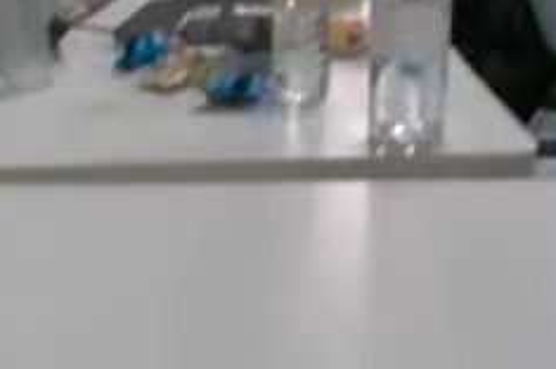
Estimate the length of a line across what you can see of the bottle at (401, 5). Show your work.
Actual size ≈ 6.5 cm
Edges: (373, 4), (451, 8)
Apparent size = √((451 - 373)² + (8 - 4)²) = 78 px
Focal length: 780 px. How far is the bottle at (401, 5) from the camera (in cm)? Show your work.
Distance = focal length · actual size / apparent size = 780 · 6.5 / 78 = 65.0 cm
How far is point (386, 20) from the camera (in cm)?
61.0
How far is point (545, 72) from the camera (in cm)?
227.5
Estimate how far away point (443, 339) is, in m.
0.40
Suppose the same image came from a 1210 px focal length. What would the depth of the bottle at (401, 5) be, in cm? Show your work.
Distance = focal length · actual size / apparent size = 1210 · 6.5 / 78 = 100.8 cm
